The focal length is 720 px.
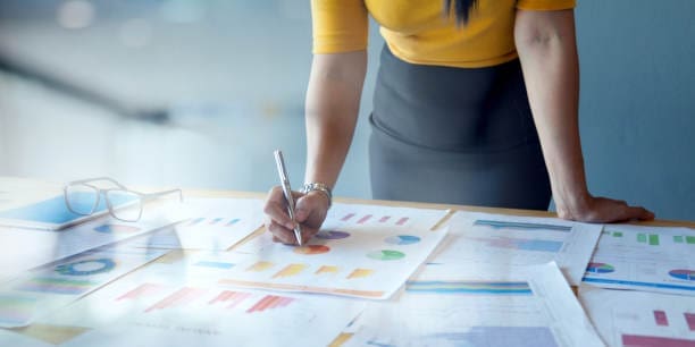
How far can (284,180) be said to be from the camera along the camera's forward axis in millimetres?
894

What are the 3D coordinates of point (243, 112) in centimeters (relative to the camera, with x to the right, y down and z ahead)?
(-29, -17, 200)

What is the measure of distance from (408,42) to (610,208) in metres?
0.41

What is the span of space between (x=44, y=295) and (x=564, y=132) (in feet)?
2.26

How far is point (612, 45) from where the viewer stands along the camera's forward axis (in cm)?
168

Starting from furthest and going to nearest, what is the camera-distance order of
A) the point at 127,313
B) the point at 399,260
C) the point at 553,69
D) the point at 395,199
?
1. the point at 395,199
2. the point at 553,69
3. the point at 399,260
4. the point at 127,313

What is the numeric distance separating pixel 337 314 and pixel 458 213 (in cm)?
41

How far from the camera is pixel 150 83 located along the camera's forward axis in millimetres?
1926

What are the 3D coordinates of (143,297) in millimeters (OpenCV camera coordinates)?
(-190, 116, 674)

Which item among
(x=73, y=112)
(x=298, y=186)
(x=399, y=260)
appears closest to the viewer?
(x=399, y=260)

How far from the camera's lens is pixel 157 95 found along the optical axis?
190 centimetres

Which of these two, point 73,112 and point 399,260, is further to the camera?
point 73,112

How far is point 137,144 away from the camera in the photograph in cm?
174

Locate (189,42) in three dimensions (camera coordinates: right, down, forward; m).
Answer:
(-0.43, -0.35, 1.95)

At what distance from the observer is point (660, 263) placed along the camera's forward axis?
2.47 feet

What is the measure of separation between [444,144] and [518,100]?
137 millimetres

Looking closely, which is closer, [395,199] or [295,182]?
[395,199]

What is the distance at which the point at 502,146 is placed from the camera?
117 cm

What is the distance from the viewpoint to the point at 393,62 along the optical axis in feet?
3.95

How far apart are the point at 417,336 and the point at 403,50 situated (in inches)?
27.3

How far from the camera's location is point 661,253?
792mm

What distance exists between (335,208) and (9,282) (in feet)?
1.51
